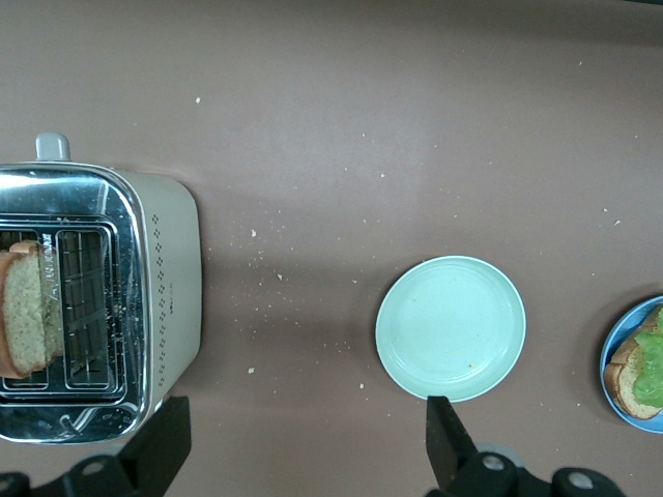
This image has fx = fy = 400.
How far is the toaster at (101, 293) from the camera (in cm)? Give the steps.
Actual size ≈ 24.2 cm
Opposite edges: (101, 167), (101, 441)
Size in pixels = 441 - 167 = 274 px
Distance = focal length * actual size / size in pixels = 400 * 24.2 / 274 = 35.3 cm
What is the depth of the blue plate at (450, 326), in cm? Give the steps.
Actual size ≈ 20.0 cm
Opposite edges: (376, 328), (524, 328)
Size in pixels = 524 - 376 = 148 px
Distance = focal length * actual size / size in pixels = 400 * 20.0 / 148 = 54.1 cm
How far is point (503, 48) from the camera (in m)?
0.501
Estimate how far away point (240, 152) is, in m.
0.505
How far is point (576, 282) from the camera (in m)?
0.545
